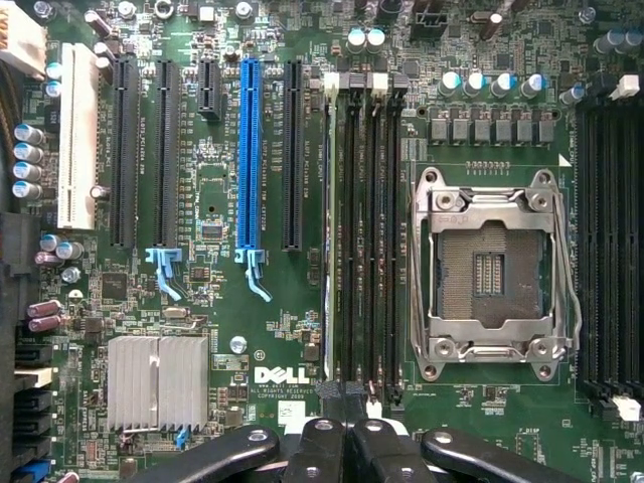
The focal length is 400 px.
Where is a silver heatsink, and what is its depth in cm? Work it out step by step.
Pixel: (157, 374)
Opposite edges: (108, 383), (207, 383)
Size in pixels = 207 − 108 = 99 px
Real size ≈ 4.5 cm
Distance from the camera = focal length × real size / size in pixels = 400 × 4.5 / 99 = 18.2 cm
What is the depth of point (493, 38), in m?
0.20
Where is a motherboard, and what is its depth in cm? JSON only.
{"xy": [276, 200], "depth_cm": 19.5}
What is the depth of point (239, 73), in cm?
19.6
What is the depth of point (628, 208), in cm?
19.2
